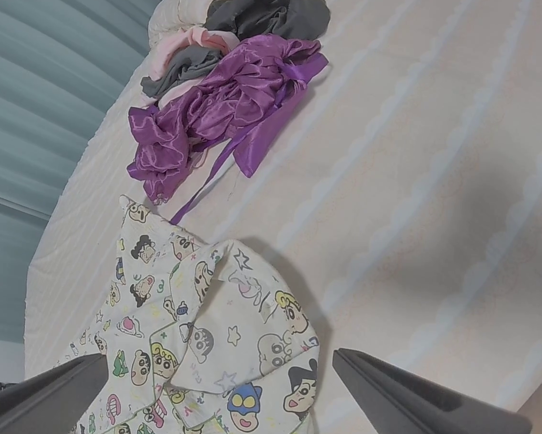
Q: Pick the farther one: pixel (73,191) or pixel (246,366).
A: Pixel (73,191), by depth.
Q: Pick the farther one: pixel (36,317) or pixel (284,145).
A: Pixel (36,317), by depth.
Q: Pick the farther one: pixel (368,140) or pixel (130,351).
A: Pixel (130,351), by depth.
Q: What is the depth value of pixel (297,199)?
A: 0.269 m or so.
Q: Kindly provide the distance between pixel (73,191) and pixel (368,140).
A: roughly 1.110 m
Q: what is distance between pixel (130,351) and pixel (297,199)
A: The distance is about 0.329 m.
